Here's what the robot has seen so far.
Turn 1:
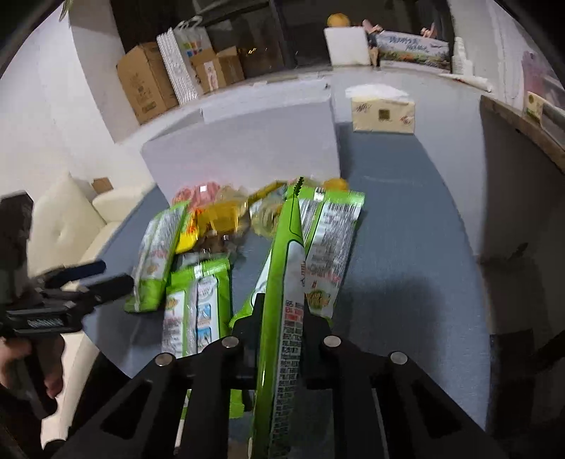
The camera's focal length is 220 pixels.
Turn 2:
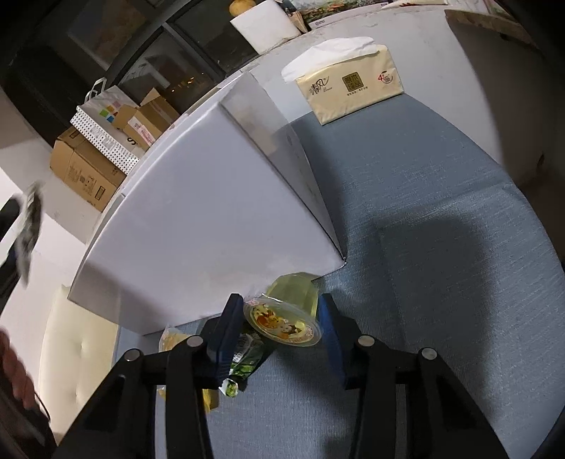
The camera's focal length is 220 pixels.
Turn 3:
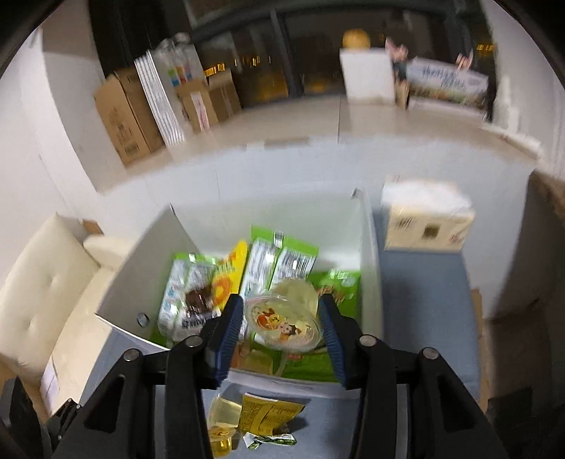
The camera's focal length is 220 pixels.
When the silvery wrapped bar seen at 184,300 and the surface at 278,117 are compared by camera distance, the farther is the surface at 278,117.
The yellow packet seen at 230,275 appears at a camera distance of 0.282 m.
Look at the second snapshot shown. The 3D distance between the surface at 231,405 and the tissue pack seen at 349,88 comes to 0.344 m.
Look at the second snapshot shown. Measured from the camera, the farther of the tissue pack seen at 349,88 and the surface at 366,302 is the tissue pack seen at 349,88.
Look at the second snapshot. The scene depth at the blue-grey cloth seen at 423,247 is 0.111 m.
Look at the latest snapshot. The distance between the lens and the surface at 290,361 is 0.208 m.
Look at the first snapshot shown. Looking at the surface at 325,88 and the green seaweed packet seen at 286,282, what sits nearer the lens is the green seaweed packet seen at 286,282.
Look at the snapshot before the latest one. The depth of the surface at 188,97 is 0.752 m.
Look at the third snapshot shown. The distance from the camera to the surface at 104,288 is 0.794 m.
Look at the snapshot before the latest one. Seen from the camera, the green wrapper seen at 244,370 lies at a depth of 0.123 m.
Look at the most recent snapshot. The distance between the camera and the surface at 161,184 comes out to 0.519 m.
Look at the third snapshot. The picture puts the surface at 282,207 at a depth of 0.261 m.
